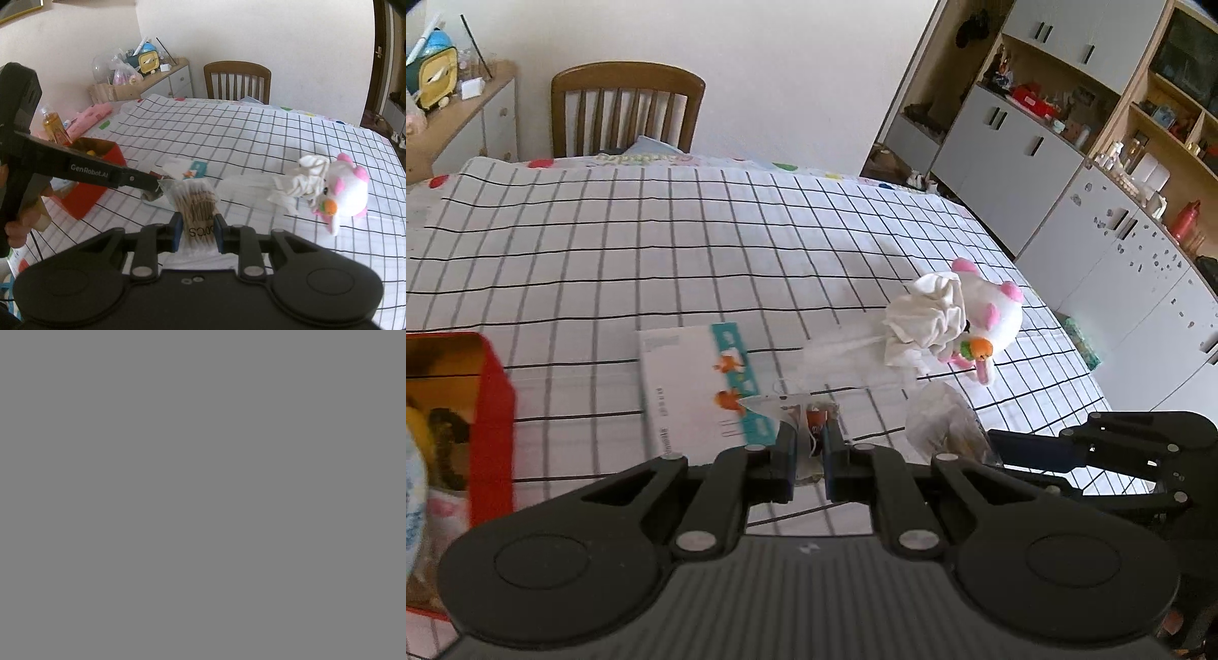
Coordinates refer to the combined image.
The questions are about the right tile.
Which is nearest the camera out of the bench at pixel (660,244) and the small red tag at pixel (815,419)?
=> small red tag
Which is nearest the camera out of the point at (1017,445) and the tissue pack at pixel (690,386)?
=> point at (1017,445)
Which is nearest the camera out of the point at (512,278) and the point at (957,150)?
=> point at (512,278)
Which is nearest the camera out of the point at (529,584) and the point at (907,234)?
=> point at (529,584)
